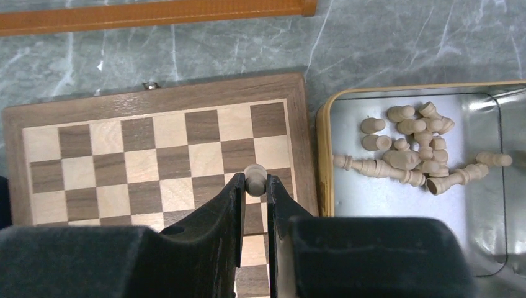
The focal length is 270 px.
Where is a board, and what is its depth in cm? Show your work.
Location: (142, 155)
Edges: (10, 174), (310, 143)
Size in pixels = sqrt((310 - 10)^2 + (174 - 143)^2) = 302 px
Physical size ≈ 28.7 cm
Depth = focal length * physical size / size in pixels = 270 * 28.7 / 302 = 25.7 cm
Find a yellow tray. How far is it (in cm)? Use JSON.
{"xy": [322, 161], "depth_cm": 24.0}
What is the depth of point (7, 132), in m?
0.255
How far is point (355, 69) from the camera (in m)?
0.270
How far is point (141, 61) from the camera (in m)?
0.276
